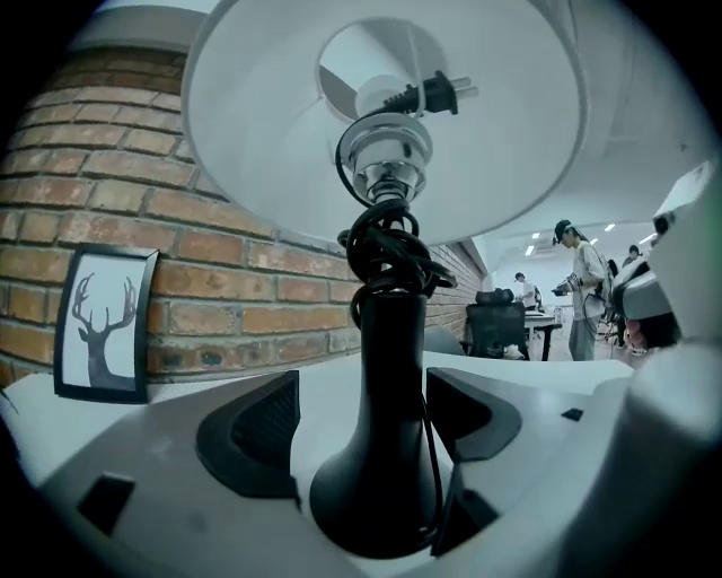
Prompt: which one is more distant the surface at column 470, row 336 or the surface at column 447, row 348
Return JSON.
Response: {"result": "surface at column 470, row 336"}

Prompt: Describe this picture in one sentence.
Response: A wide, round-edged view shows a black lamp with a white shade and its cord wrapped around the neck, between the jaws of a gripper, with a brick wall and a framed picture on the left and people in a bright room on the right.

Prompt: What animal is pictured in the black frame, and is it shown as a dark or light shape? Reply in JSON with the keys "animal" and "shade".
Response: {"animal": "deer", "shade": "dark"}

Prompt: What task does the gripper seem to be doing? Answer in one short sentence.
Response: It seems to be grasping or handling a table lamp by its base.

